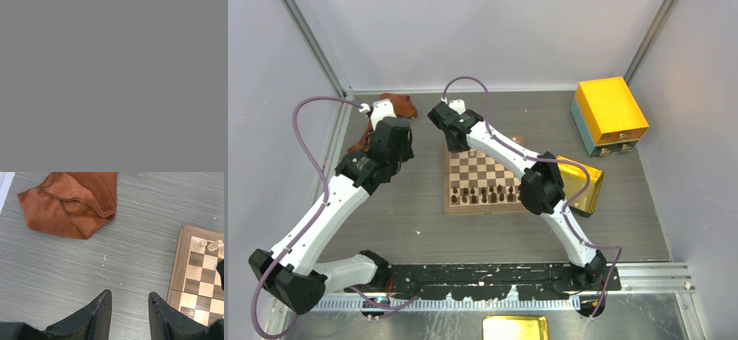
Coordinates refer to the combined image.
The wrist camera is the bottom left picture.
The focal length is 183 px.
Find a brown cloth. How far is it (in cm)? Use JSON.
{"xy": [71, 201], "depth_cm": 35.6}
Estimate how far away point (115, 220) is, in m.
0.41
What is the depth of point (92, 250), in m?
0.40
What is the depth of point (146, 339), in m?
0.38
